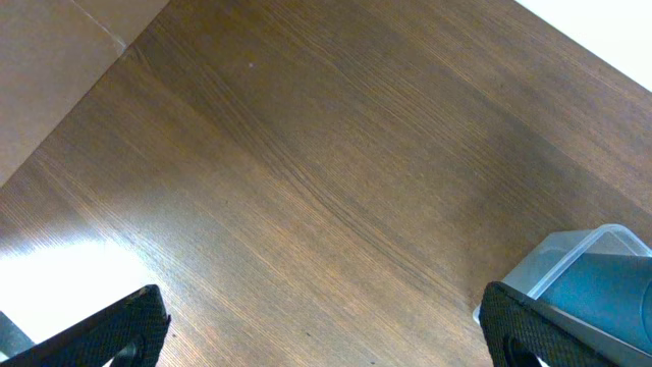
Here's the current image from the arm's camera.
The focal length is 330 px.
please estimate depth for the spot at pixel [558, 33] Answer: about 47.9 cm
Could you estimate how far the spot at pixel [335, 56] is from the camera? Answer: about 48.2 cm
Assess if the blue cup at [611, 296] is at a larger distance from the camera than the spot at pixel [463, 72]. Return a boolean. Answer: false
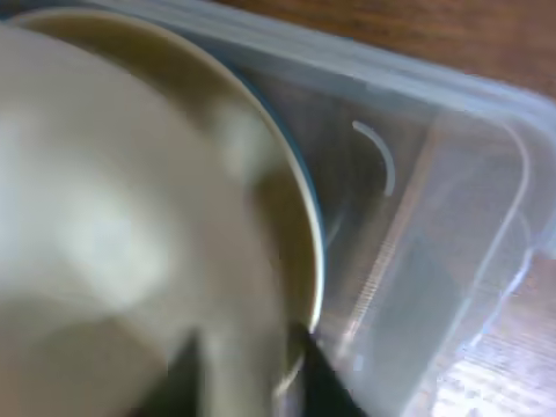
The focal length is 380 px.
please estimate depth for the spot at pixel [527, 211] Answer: about 18.0 cm
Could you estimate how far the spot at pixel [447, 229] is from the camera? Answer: about 18.8 cm
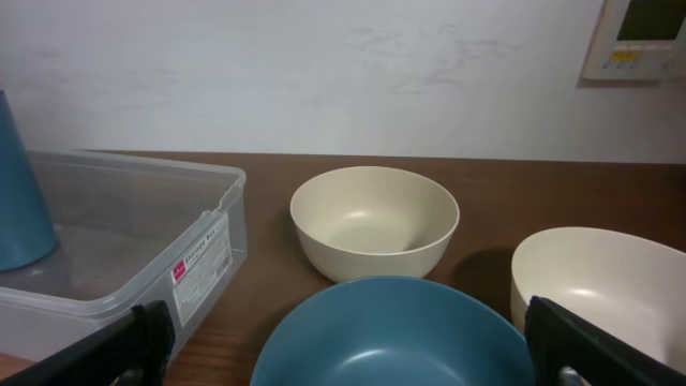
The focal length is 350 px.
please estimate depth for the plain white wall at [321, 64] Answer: about 56.6 cm
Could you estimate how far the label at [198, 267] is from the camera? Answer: about 27.1 cm
